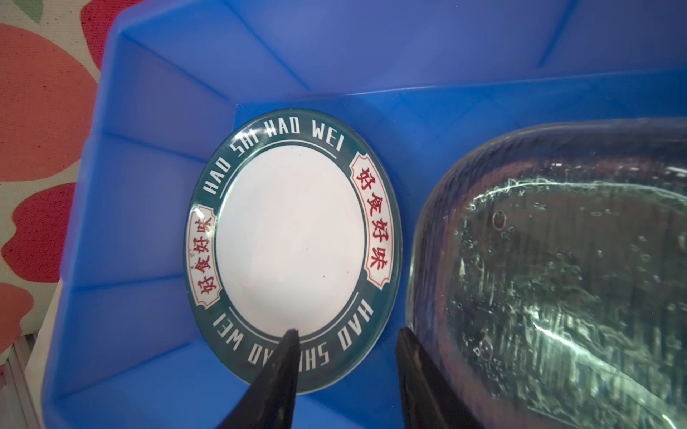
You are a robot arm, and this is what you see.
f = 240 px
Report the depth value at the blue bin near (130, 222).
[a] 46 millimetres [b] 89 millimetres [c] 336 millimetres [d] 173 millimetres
d
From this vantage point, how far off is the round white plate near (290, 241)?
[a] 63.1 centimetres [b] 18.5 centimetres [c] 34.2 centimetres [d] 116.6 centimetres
b
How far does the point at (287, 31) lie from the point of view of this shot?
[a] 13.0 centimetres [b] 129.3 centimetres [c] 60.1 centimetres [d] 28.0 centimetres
a
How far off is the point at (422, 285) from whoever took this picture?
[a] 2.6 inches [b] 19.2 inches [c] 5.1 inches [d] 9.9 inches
c
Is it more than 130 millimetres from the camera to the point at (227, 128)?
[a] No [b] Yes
b
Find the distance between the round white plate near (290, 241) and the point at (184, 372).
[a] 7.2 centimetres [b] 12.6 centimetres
b
